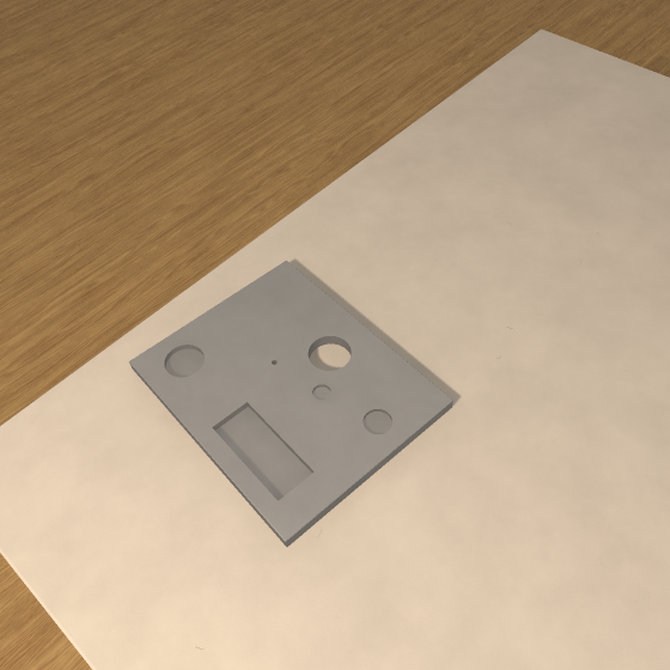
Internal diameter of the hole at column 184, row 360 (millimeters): 34 mm
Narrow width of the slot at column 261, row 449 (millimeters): 35 mm
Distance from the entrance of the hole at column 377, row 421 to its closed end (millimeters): 4 mm
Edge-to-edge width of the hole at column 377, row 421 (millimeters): 23 mm
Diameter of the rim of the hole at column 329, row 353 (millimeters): 36 mm
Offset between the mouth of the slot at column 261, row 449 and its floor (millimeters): 7 mm
